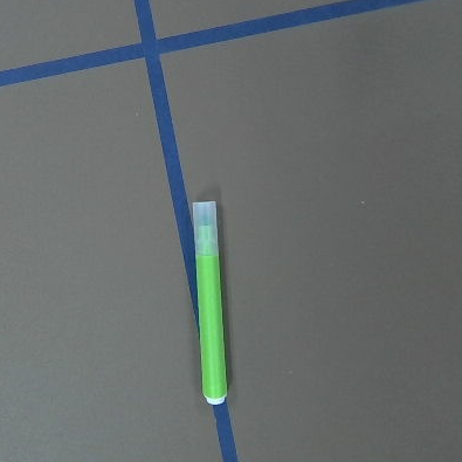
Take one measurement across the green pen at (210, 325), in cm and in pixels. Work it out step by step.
Physical size ~ 13.3 cm
Endpoints: (203, 203), (215, 403)
Size in pixels = sqrt((215 - 203)**2 + (403 - 203)**2) = 200 px
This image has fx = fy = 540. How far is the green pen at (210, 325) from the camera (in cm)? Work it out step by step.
Depth = focal length * physical size / size in pixels = 540 * 13.3 / 200 = 35.9 cm
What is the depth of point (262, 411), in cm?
37.4
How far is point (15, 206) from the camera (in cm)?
37.7
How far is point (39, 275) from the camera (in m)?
0.38
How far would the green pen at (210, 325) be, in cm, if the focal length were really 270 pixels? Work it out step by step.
Depth = focal length * physical size / size in pixels = 270 * 13.3 / 200 = 18.0 cm
